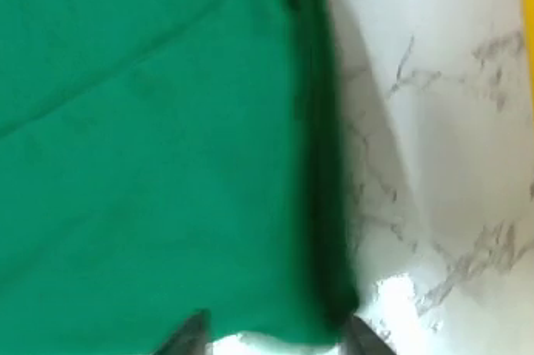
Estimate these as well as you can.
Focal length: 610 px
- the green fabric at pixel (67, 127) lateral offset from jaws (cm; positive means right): -7.8
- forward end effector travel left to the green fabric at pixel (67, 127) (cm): 9.9
